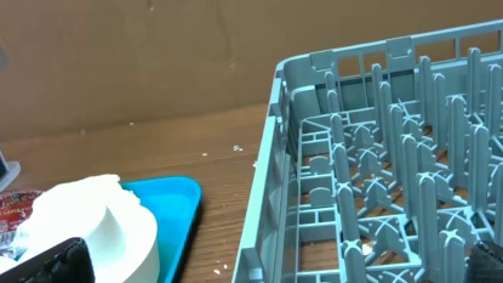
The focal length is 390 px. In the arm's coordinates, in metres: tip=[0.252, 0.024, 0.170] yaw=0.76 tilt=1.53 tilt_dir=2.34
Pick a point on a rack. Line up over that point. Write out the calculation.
Rack: pixel (475, 142)
Where the gripper would land: below the picture
Offset right in the picture ≈ 0.128 m
Offset up in the picture ≈ 0.186 m
Picture right, in the arm's axes = (cos(yaw), sin(yaw)) = (cos(0.76), sin(0.76)) = (0.725, 0.689)
Picture up, in the arm's axes = (-sin(yaw), cos(yaw)) = (-0.689, 0.725)
Move = offset right × picture right + offset up × picture up = 0.128 × (0.725, 0.689) + 0.186 × (-0.689, 0.725) = (-0.035, 0.223) m
Goal = tip + move = (0.252, 0.024) + (-0.035, 0.223) = (0.217, 0.247) m
Length of the move = √((-0.035)² + 0.223²) = 0.226 m
Lined up before moving (within 0.02 m)? 0.226 ≥ 0.02, so no
